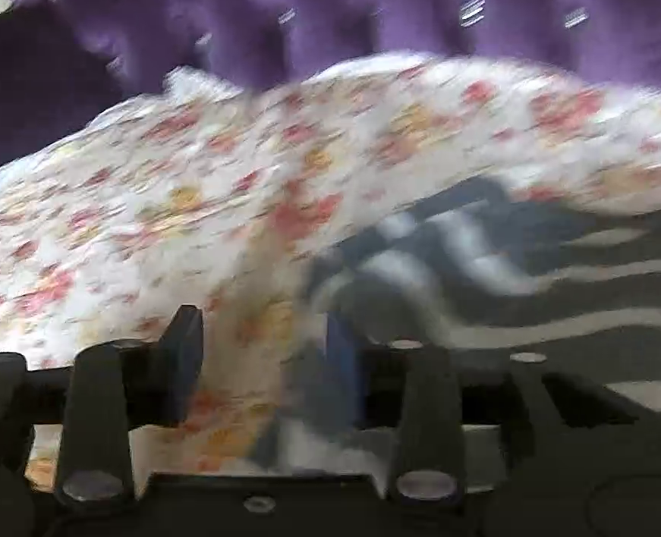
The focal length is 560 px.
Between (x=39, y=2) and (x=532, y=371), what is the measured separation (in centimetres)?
64.2

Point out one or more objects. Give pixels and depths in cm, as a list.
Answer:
- garment (558, 269): 26.2 cm

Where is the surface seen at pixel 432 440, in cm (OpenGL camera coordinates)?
(1.4, -2.3, -7.1)

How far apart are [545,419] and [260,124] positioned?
40.5cm

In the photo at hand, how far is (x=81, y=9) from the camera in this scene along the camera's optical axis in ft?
1.740

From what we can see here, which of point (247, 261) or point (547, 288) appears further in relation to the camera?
point (247, 261)

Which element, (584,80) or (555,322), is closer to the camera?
(555,322)

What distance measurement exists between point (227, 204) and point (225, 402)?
0.545 ft

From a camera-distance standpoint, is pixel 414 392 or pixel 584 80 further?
pixel 584 80

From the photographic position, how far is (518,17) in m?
0.391

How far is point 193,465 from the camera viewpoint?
0.238 m

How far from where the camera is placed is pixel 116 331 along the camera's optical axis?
323mm

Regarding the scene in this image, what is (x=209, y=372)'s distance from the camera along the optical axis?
27.5 cm

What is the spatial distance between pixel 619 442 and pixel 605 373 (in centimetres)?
16.8

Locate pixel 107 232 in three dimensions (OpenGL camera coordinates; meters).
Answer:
(-0.158, 0.023, -0.382)

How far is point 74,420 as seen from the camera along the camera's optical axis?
0.069m

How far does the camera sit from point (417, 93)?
42.2cm

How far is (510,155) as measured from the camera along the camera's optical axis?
34.2 centimetres
